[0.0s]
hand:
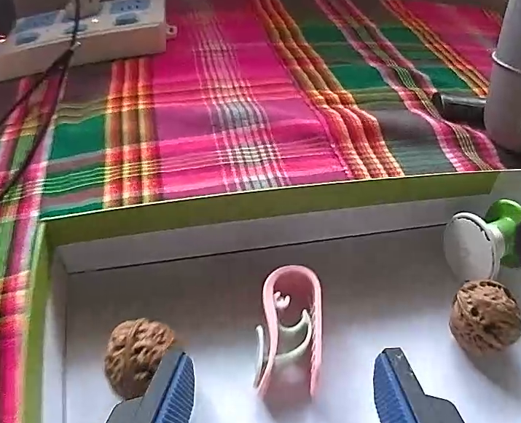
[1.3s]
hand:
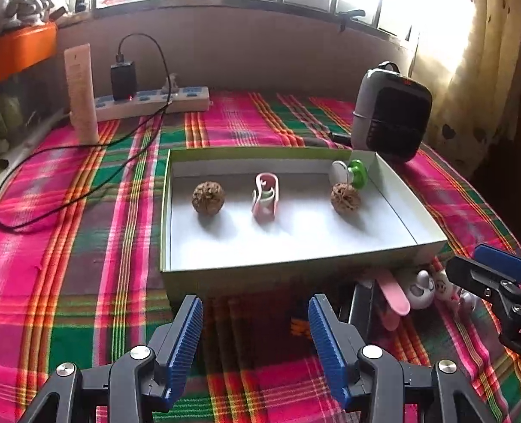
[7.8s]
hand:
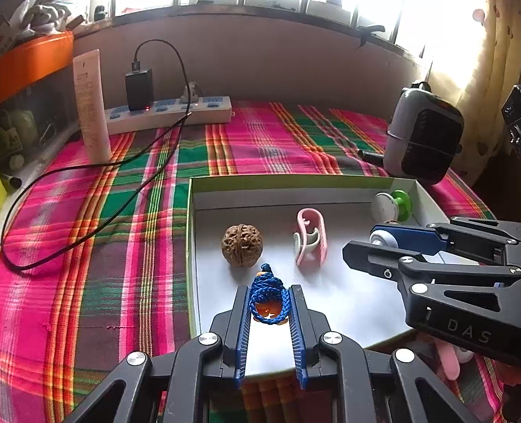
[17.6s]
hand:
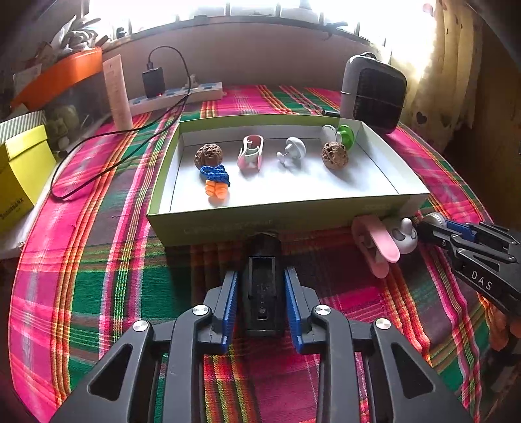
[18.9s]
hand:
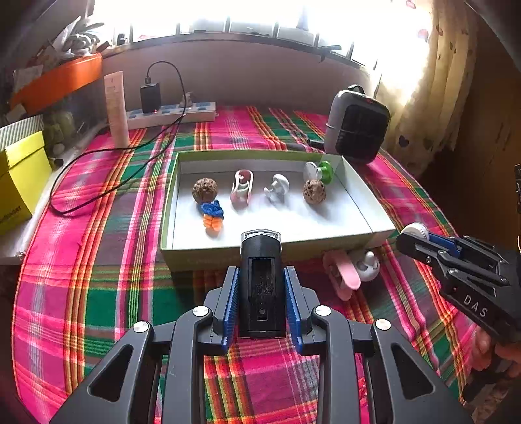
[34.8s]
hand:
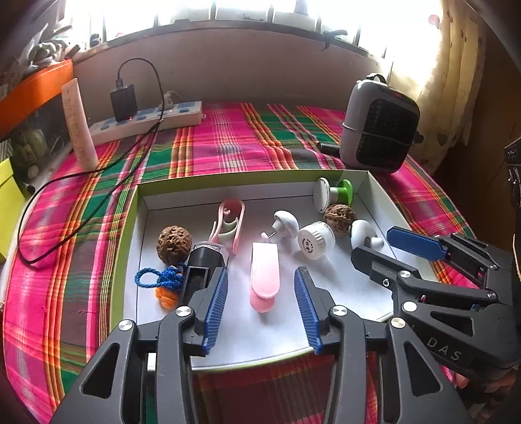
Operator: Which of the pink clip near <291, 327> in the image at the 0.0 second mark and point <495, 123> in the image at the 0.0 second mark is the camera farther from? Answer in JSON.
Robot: {"estimate": "point <495, 123> in the image at the 0.0 second mark"}
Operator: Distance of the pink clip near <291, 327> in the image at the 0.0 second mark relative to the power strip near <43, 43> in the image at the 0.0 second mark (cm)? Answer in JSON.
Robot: {"estimate_cm": 28.6}
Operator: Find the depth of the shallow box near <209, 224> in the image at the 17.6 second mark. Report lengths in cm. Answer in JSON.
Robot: {"estimate_cm": 12.3}
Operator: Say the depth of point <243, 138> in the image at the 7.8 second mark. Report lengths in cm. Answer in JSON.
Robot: {"estimate_cm": 31.7}
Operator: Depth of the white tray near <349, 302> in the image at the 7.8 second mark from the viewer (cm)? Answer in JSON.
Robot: {"estimate_cm": 15.2}
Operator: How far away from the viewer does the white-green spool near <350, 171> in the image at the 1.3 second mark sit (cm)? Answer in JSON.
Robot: {"estimate_cm": 27.1}
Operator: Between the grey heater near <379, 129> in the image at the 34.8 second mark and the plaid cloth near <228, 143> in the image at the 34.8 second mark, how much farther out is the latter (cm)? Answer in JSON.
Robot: {"estimate_cm": 6.6}
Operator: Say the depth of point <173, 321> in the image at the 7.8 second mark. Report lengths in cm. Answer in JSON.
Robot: {"estimate_cm": 13.1}
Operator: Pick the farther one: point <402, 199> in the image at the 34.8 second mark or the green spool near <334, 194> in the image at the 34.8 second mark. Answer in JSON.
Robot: {"estimate": "point <402, 199> in the image at the 34.8 second mark"}
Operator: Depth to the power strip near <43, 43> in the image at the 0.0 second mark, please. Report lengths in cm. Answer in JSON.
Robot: {"estimate_cm": 29.9}
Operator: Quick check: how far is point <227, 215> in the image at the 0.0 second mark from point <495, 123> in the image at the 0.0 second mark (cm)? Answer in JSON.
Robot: {"estimate_cm": 18.2}
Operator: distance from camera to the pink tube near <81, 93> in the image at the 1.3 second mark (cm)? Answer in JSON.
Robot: {"estimate_cm": 26.2}
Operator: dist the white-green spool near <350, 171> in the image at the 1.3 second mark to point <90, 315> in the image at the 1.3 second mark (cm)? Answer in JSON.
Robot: {"estimate_cm": 27.4}
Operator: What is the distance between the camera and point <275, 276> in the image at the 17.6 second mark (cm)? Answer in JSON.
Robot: {"estimate_cm": 10.7}
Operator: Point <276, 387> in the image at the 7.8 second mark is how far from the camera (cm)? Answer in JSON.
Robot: {"estimate_cm": 10.7}
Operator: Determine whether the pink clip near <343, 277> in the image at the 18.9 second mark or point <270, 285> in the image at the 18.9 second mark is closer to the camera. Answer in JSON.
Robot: {"estimate": "point <270, 285> in the image at the 18.9 second mark"}
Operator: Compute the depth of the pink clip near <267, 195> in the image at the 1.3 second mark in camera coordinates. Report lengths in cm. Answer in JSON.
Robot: {"estimate_cm": 24.2}
